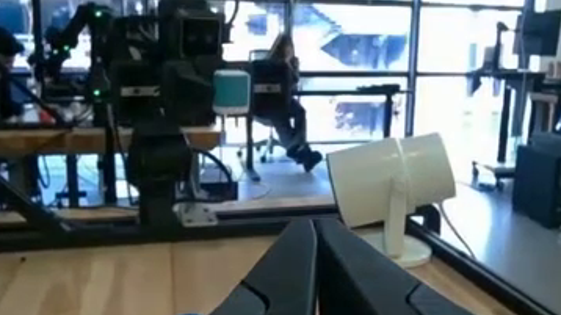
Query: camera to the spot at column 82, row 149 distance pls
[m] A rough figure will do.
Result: Roughly 1.65 metres
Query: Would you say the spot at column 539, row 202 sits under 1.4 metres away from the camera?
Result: No
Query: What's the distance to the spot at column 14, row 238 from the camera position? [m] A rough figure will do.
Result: Roughly 0.68 metres
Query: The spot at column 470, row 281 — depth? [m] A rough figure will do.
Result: Roughly 0.62 metres
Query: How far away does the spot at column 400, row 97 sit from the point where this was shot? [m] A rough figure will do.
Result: Roughly 4.55 metres
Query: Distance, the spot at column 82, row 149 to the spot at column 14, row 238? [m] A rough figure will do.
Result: Roughly 1.01 metres
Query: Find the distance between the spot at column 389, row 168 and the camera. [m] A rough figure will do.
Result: Roughly 0.64 metres
